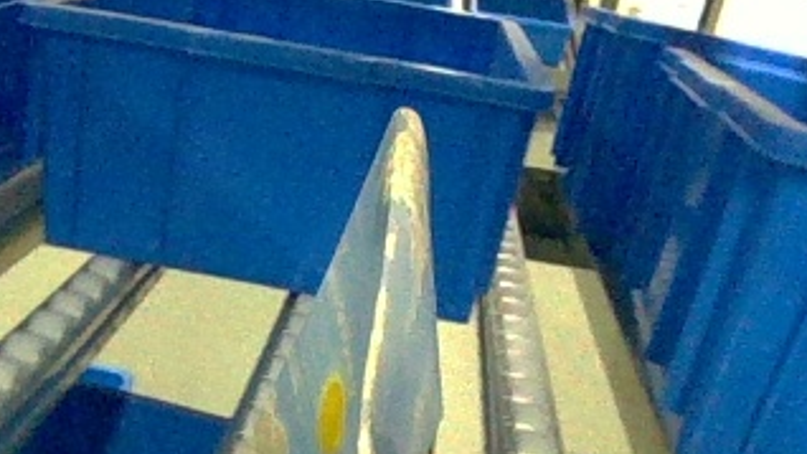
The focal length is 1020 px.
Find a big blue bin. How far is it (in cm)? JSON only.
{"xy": [178, 79], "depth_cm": 64.8}
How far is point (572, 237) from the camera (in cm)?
86.6
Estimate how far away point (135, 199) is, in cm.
69.0
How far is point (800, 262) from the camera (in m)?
0.434
